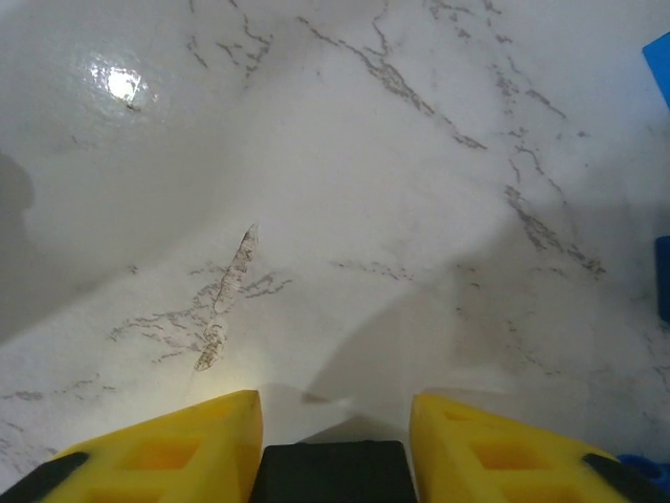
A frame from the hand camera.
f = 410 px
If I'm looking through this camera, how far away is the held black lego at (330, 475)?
0.082 meters.
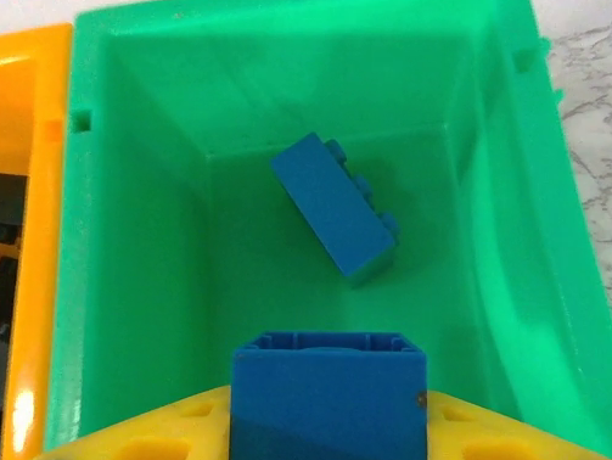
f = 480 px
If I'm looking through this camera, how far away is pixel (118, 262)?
0.123 meters.
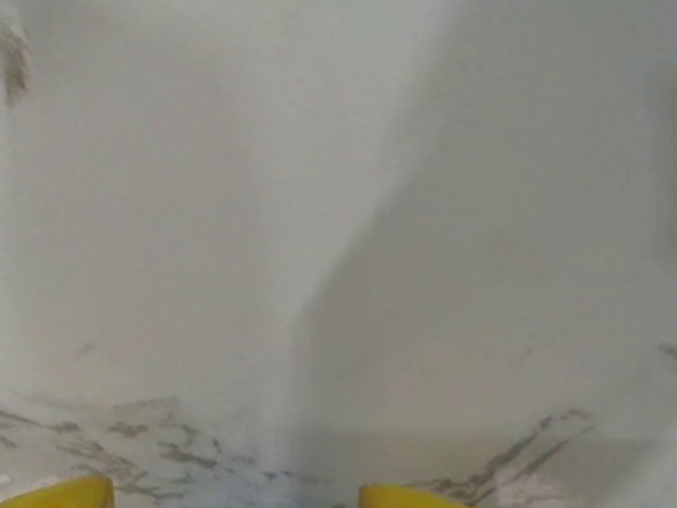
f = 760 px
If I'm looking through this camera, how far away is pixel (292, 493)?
0.109 meters.
